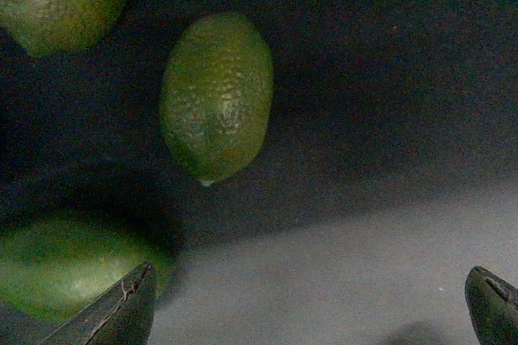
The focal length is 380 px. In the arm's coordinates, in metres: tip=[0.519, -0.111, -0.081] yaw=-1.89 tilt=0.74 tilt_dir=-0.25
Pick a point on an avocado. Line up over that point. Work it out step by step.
Avocado: at (215, 94)
Going straight down, the gripper lands at: (305, 277)
Gap right in the picture ≈ -0.038 m
Gap up in the picture ≈ 0.074 m
Picture right, in the arm's axes = (cos(yaw), sin(yaw)) = (cos(-1.89), sin(-1.89)) = (-0.314, -0.949)
Picture up, in the arm's axes = (-sin(yaw), cos(yaw)) = (0.949, -0.314)
Move = gap right × picture right + gap up × picture up = -0.038 × (-0.314, -0.949) + 0.074 × (0.949, -0.314) = (0.082, 0.013) m
Goal = tip + move = (0.519, -0.111) + (0.082, 0.013) = (0.601, -0.098) m
Length of the move = √(0.082² + 0.013²) = 0.083 m
Lined up before moving (within 0.02 m)? 0.083 ≥ 0.02, so no
